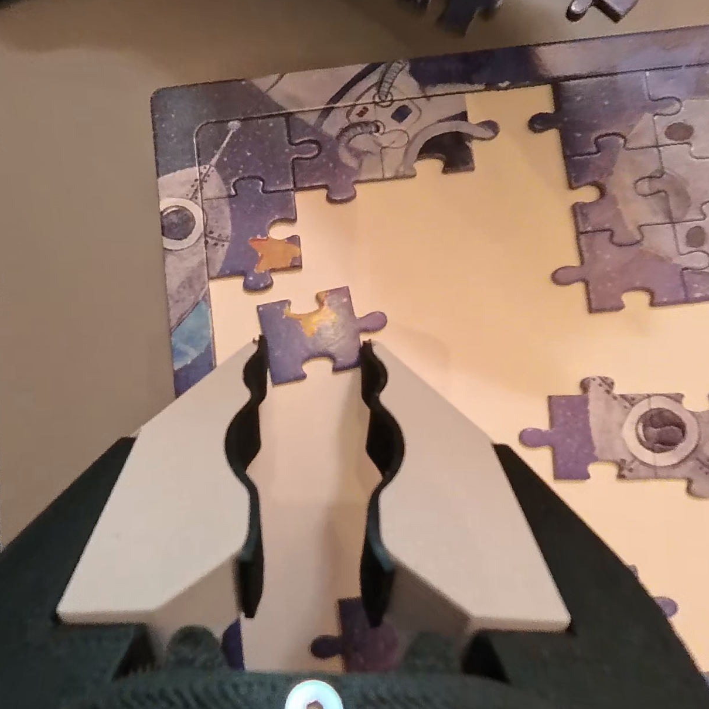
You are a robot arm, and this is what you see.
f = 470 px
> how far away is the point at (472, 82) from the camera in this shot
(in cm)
17.6 cm
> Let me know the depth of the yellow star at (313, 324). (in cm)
15.8 cm
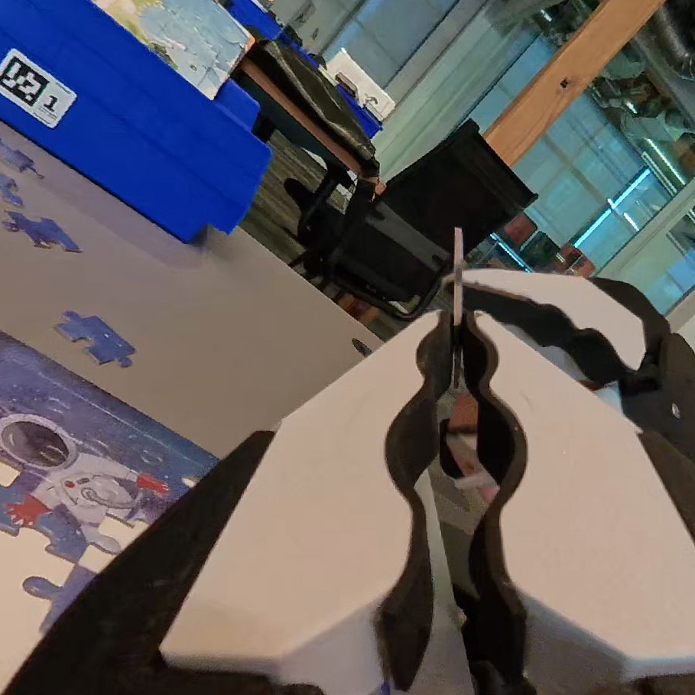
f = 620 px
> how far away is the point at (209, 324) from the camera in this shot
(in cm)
44.1 cm
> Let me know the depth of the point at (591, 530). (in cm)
7.3 cm
